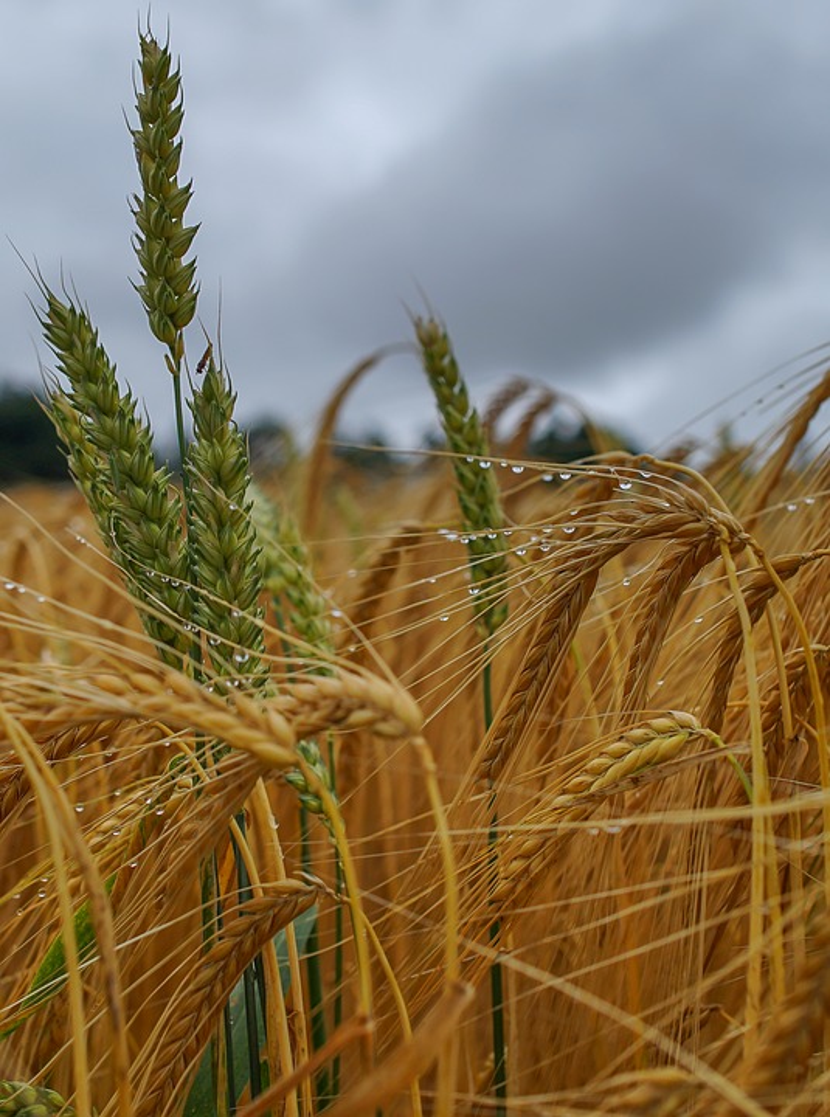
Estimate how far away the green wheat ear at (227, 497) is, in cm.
23.9
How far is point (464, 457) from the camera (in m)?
0.45
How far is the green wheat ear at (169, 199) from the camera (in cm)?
24.7
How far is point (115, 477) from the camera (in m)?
0.24
